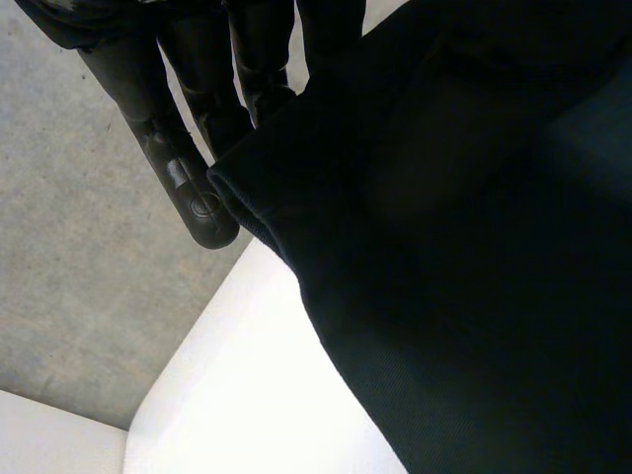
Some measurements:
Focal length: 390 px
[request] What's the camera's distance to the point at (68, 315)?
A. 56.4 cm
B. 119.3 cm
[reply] A
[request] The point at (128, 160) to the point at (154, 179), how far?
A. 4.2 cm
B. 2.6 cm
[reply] A
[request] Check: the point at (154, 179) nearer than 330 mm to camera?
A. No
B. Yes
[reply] A
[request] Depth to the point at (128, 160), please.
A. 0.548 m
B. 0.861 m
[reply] A
